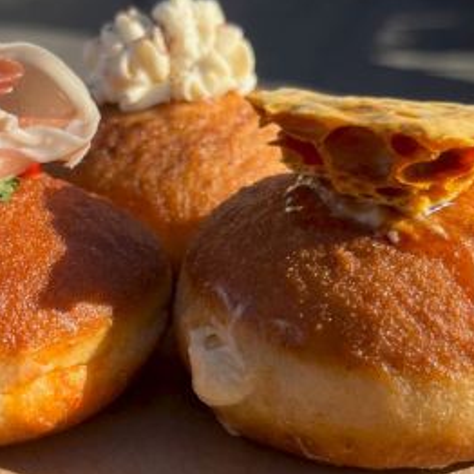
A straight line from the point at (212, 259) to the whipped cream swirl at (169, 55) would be 11.2cm long.
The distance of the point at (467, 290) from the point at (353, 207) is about 2.9cm.
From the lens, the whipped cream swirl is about 37.7cm away.
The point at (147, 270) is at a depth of 29.0cm.
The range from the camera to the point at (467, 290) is 26.2cm.
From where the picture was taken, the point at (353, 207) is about 27.3cm away.
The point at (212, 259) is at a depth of 28.1cm.
